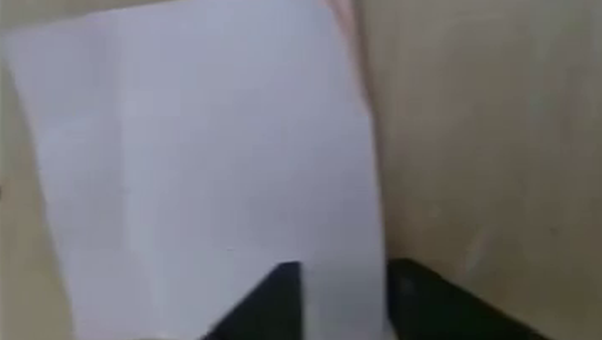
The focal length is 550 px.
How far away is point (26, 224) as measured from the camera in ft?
0.416

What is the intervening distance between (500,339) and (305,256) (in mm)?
41

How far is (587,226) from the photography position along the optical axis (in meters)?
0.087

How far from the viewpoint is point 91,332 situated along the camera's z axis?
12.6 cm

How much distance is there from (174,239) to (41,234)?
0.125 ft

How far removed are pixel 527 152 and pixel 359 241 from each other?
32 mm

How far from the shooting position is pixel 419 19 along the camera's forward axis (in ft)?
0.295

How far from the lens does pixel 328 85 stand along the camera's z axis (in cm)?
9.5

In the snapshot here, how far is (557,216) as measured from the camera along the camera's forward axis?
88 millimetres

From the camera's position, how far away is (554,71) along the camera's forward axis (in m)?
0.085

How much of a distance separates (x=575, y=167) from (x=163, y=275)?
80 millimetres

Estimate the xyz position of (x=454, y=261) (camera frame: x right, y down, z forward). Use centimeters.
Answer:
(2.7, 1.6, 9.5)

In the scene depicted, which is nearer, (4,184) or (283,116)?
(283,116)

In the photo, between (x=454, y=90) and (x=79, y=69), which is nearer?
(x=454, y=90)

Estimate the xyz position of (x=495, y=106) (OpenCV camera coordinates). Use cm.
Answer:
(3.1, -1.0, 8.8)

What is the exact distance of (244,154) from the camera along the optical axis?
0.335ft

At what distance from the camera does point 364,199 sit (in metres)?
0.097

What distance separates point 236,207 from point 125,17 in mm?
43

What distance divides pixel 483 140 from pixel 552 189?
0.013m

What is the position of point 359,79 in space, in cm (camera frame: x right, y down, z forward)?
(1.0, -1.5, 9.3)

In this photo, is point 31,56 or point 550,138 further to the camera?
point 31,56
